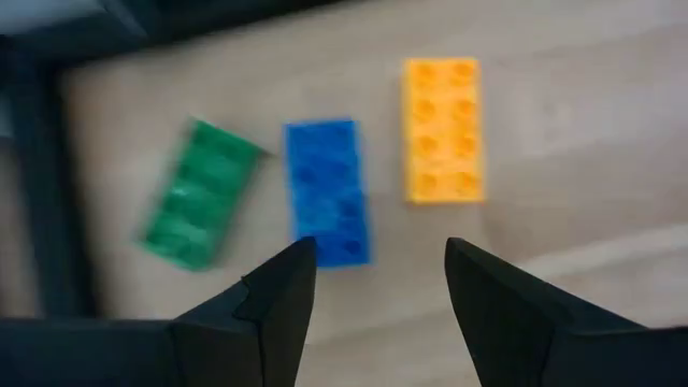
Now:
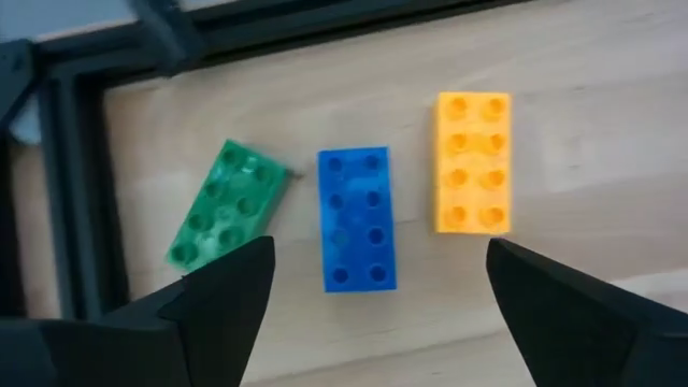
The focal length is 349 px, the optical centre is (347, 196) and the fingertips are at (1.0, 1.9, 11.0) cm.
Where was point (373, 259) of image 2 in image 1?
[348, 234]
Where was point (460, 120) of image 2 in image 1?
[428, 89]
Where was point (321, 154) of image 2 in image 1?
[289, 128]
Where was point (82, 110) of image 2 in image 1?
[44, 96]
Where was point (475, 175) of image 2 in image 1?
[445, 143]
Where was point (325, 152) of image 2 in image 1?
[292, 126]
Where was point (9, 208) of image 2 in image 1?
out of view
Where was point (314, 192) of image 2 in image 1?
[284, 167]
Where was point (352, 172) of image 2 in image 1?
[321, 145]
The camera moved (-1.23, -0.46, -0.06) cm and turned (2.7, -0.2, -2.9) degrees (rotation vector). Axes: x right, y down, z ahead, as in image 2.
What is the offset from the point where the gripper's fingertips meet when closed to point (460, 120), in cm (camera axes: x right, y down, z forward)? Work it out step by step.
Match in image 1: (428, 89)
Lens distortion: small
With the camera's turn undone = (428, 89) rotated by (-2.7, 0.2, 2.9) degrees = (433, 111)
Shift in x = 433 - 460 = -27 px
Pixels from centre = 433 - 347 = 86 px
Depth = (focal length * move right - pixels from centre * move ahead) / shift = (349 * (-1.23) - 86 * (-0.06)) / (-27) = (-429.27 - (-5.16)) / (-27) = -424.11 / (-27) = 15.7 cm
Right of the camera = (x - centre x) * depth / focal length = (460 - 347) * 15.7 / 349 = 5.1 cm
Down from the camera = (y - centre y) * depth / focal length = (120 - 196) * 15.7 / 349 = -3.4 cm
Offset = (right, down, depth) - fingertips = (5.1, -3.4, 15.7) - (1.0, 1.9, 11.0) = (4.1, -5.3, 4.7) cm
Would the fingertips close on that exact spot? no
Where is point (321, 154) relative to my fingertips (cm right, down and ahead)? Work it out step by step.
Match in image 1: (289, 128)
Lens distortion: small
With the camera's turn undone = (289, 128) rotated by (-2.7, 0.2, 2.9) degrees = (294, 142)
Shift in x = 294 - 321 = -27 px
Pixels from centre = 294 - 347 = -53 px
Depth = (focal length * move right - pixels from centre * move ahead) / shift = (349 * (-1.23) - (-53) * (-0.06)) / (-27) = (-429.27 - 3.18) / (-27) = -432.45 / (-27) = 16.0 cm
Right of the camera = (x - centre x) * depth / focal length = (321 - 347) * 16.0 / 349 = -1.2 cm
Down from the camera = (y - centre y) * depth / focal length = (154 - 196) * 16.0 / 349 = -1.9 cm
Offset = (right, down, depth) - fingertips = (-1.2, -1.9, 16.0) - (1.0, 1.9, 11.0) = (-2.2, -3.8, 5.0) cm
Would the fingertips close on that exact spot? no
